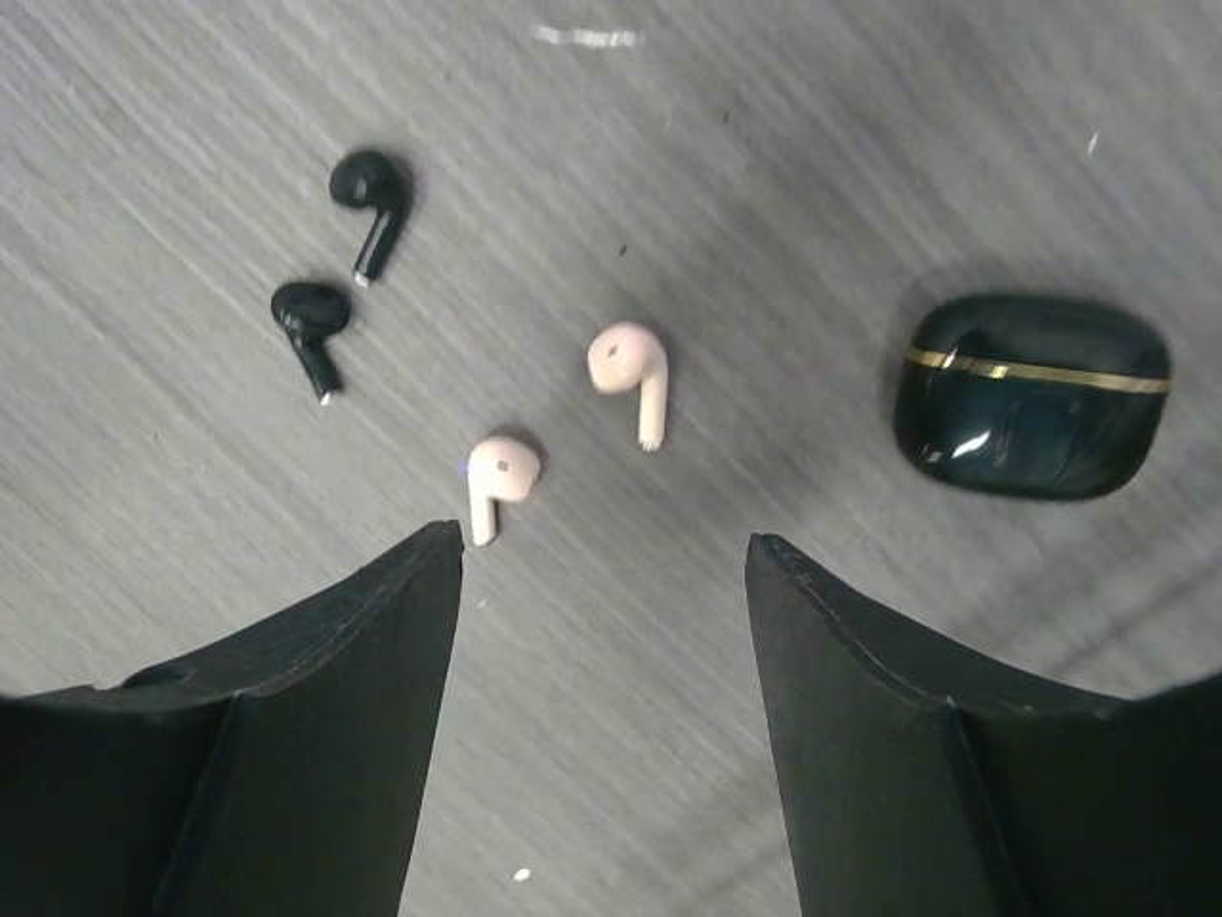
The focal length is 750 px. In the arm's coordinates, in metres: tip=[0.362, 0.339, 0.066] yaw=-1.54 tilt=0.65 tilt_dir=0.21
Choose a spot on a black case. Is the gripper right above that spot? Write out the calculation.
Black case: at (1033, 396)
Spot straight below the gripper: (627, 484)
Gap right in the picture ~ 0.087 m
Gap up in the picture ~ 0.030 m
Picture right, in the arm's axes = (cos(yaw), sin(yaw)) = (cos(-1.54), sin(-1.54)) = (0.031, -1.000)
Picture up, in the arm's axes = (-sin(yaw), cos(yaw)) = (1.000, 0.031)
Move = gap right * picture right + gap up * picture up = 0.087 * (0.031, -1.000) + 0.030 * (1.000, 0.031) = (0.033, -0.086) m
Goal = tip + move = (0.362, 0.339) + (0.033, -0.086) = (0.395, 0.253) m
Distance to move = sqrt(0.033**2 + (-0.086)**2) = 0.092 m
Lined up (within 0.02 m)? 0.092 >= 0.02, so no
